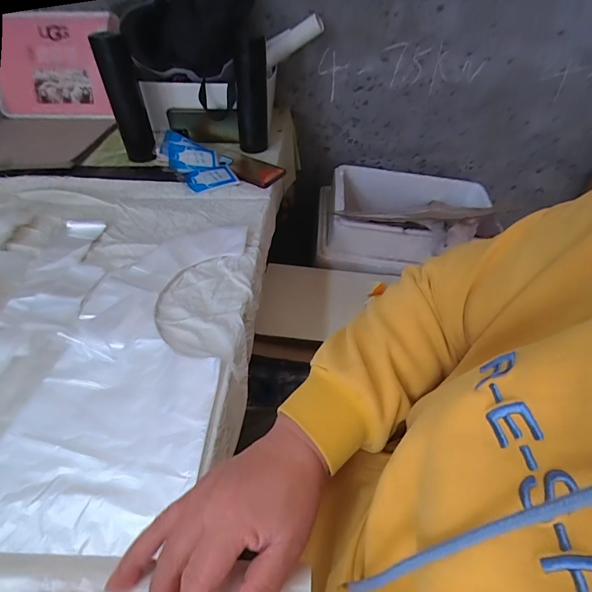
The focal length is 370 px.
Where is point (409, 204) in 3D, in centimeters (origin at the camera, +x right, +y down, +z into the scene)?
(32.9, -26.4, 107.2)

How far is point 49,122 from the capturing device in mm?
902

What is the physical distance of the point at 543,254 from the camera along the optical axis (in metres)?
0.227

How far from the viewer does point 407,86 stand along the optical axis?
0.878 metres

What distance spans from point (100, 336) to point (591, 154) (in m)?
1.200

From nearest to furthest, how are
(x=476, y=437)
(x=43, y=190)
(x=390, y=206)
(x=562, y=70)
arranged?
1. (x=476, y=437)
2. (x=43, y=190)
3. (x=562, y=70)
4. (x=390, y=206)

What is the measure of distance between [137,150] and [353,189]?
55.7 centimetres

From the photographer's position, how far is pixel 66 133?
3.022ft

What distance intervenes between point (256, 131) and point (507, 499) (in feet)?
2.529

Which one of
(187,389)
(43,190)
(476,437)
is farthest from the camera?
(43,190)

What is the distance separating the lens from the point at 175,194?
668mm

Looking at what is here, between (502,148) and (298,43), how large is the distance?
1.959 ft

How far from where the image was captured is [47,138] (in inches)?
36.25

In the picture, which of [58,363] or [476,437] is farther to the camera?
[58,363]

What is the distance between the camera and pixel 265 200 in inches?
26.14

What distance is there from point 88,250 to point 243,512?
470mm

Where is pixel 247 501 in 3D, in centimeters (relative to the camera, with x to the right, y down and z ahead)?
(-3.3, 14.2, 25.5)

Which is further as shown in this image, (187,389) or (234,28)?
(234,28)

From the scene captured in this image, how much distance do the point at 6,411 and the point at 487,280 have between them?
47.6 cm

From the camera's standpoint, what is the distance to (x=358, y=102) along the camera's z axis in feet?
2.947

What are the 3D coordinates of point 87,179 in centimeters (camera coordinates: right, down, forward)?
(-38.4, -21.5, 68.2)

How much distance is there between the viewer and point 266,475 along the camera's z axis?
10.66 inches
